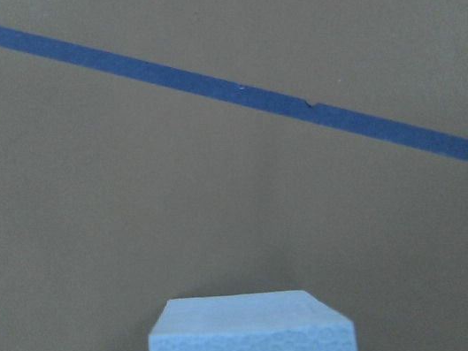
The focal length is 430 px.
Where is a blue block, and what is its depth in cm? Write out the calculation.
Position in the image: (270, 341)
Endpoints: (149, 341), (355, 341)
Apparent size = 355 - 149 = 206 px
Actual size ≈ 6.2 cm
Depth = focal length × actual size / apparent size = 430 × 6.2 / 206 = 12.9 cm
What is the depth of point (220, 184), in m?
0.198
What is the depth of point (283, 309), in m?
0.154
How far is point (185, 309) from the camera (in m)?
0.166
